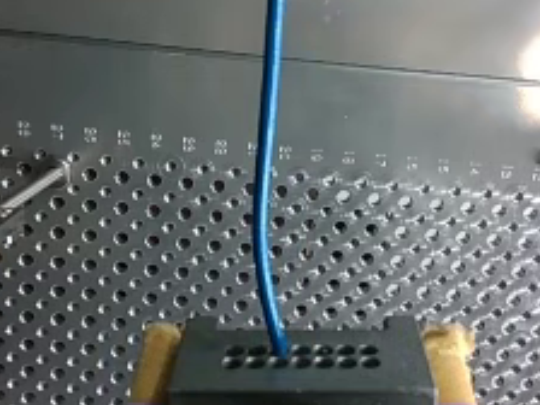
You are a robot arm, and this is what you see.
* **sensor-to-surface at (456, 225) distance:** 46.2 cm
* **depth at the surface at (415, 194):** 45.7 cm
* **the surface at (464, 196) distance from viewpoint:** 45.7 cm
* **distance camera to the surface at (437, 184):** 45.5 cm
